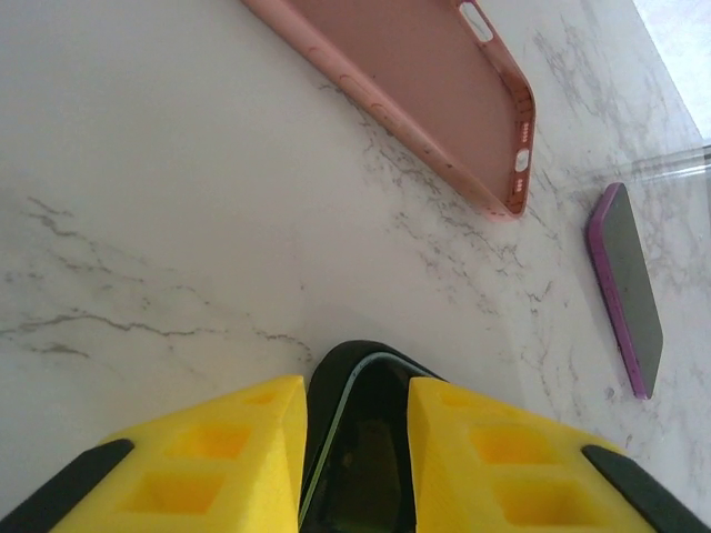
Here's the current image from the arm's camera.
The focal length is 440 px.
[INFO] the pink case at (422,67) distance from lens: 16.1 cm
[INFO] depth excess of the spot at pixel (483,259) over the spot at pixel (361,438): 7.1 cm
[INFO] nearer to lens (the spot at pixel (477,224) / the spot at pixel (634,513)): the spot at pixel (634,513)
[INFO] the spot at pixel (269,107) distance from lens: 11.5 cm
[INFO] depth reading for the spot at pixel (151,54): 9.5 cm
